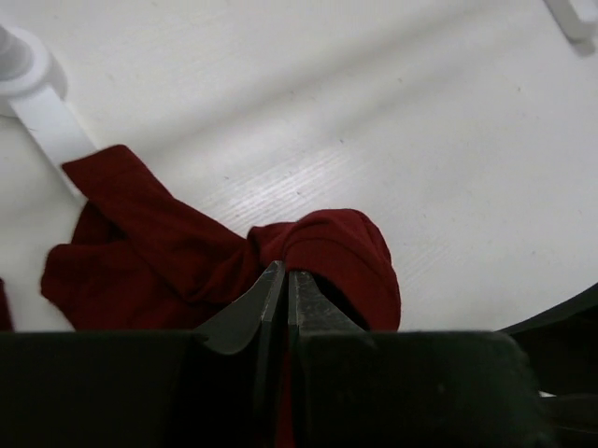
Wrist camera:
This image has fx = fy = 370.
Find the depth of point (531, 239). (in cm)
About 31.7 cm

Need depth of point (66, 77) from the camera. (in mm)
About 278 mm

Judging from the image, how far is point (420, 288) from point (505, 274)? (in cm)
About 7.9 cm

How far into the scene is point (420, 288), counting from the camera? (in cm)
About 28.9 cm

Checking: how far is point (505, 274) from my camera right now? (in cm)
About 30.5 cm

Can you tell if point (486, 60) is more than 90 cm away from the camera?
No

